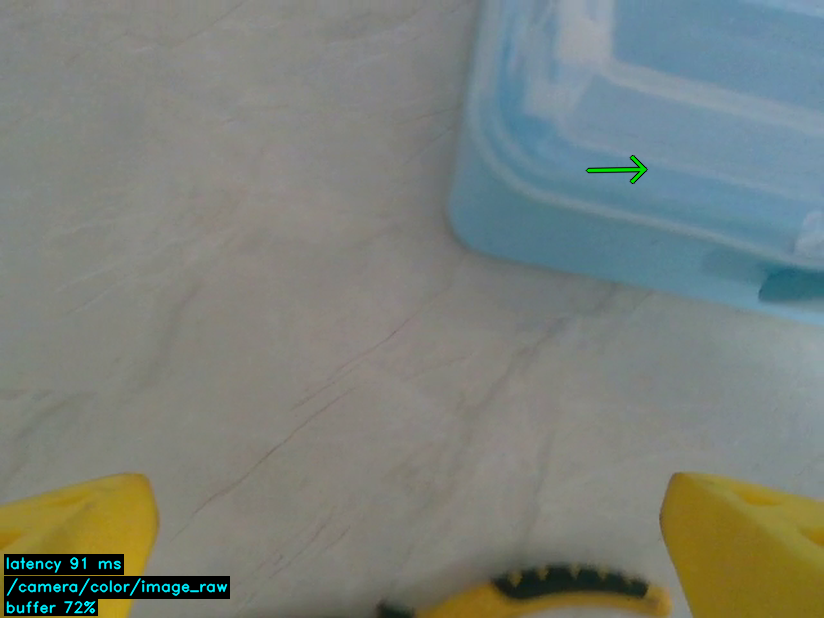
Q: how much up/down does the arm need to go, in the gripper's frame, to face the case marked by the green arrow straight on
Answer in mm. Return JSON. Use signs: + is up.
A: {"up_mm": 49}
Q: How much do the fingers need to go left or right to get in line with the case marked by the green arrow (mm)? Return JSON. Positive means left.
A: {"left_mm": -59}
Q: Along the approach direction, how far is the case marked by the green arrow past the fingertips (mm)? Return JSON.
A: {"result_mm": 59}
